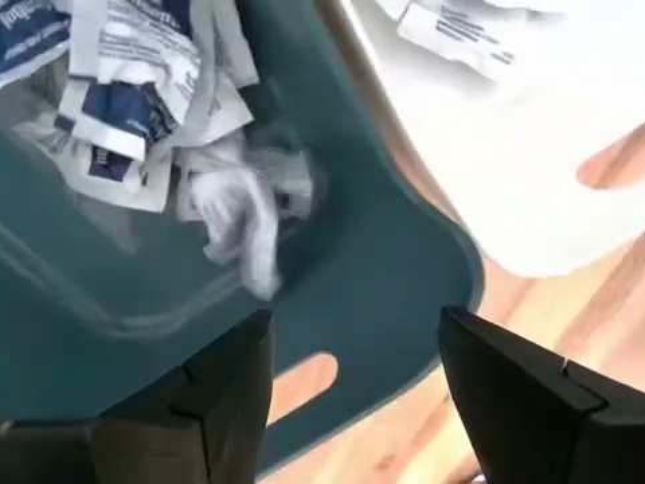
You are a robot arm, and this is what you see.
Q: How far back from the lens is the spot at pixel (501, 202)? In mm, please. Return JSON.
A: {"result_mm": 192}
Q: Check whether the distance from the camera to the spot at pixel (452, 285) exceeds 58 mm. Return JSON.
A: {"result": true}
Q: Distance of the spot at pixel (543, 184) from the lens? In mm, please. Return JSON.
A: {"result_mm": 192}
Q: What's the camera's distance to the spot at pixel (394, 320)? In mm, please. Return JSON.
A: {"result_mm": 135}
Q: I want the one farther from the camera, the spot at pixel (422, 162) or the spot at pixel (602, 432). Return JSON.
A: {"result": "spot at pixel (422, 162)"}
Q: What's the distance from my viewpoint to the spot at pixel (542, 404)? In mm, please. Return JSON.
A: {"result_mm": 65}
Q: The spot at pixel (542, 404) to the spot at pixel (452, 285), how far? In mm, please. Return JSON.
A: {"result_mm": 59}
Q: Measure the straight-line distance from the spot at pixel (394, 320) to the spot at pixel (422, 162). In mm, please. Return JSON.
A: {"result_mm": 69}
